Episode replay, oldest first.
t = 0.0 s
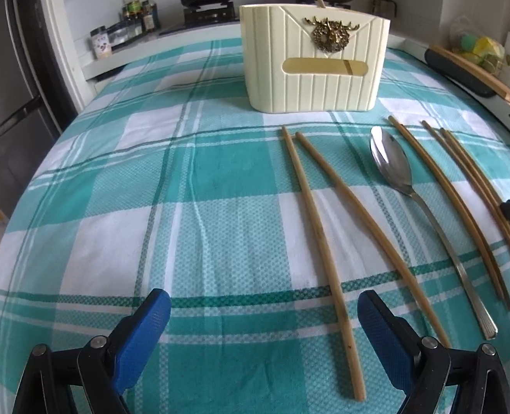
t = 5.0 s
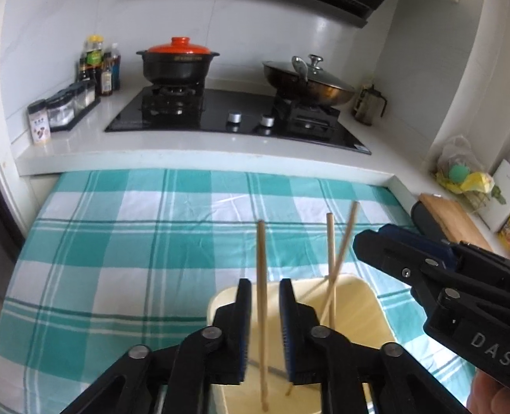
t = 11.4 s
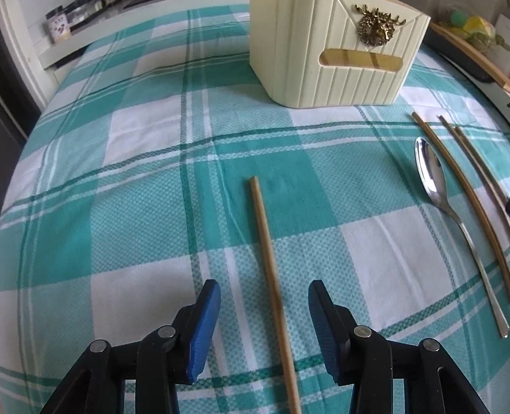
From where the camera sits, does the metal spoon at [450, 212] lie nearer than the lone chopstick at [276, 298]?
no
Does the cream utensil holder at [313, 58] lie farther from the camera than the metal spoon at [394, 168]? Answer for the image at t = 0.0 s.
yes
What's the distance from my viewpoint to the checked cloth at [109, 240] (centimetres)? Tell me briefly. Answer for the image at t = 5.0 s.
The checked cloth at [109, 240] sits about 33.6 centimeters away.
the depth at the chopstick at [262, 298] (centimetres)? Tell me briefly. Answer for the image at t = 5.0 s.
The depth is 13.5 centimeters.
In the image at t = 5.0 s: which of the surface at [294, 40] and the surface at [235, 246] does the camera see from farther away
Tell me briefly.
My answer is the surface at [294, 40].
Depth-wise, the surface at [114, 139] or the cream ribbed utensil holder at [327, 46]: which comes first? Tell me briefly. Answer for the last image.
Closer: the cream ribbed utensil holder at [327, 46]
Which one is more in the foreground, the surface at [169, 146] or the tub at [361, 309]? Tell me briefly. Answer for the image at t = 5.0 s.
It looks like the tub at [361, 309] is nearer.
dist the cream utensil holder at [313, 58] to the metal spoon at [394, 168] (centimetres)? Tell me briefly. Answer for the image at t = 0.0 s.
Somewhere around 13.8 centimeters.
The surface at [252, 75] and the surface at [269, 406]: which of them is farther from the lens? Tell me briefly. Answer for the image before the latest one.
The surface at [252, 75] is further away.
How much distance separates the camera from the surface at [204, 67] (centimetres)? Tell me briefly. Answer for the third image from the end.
It's about 41.1 centimeters away.
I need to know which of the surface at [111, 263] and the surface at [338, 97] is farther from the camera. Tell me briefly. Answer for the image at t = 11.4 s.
The surface at [338, 97] is farther.
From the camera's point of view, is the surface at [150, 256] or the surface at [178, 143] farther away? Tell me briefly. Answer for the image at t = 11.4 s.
The surface at [178, 143], I'd say.
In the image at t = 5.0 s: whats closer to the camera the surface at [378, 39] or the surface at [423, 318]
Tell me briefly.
The surface at [423, 318].
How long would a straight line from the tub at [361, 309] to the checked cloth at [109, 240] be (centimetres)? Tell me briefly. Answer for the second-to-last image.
That's roughly 37.2 centimeters.
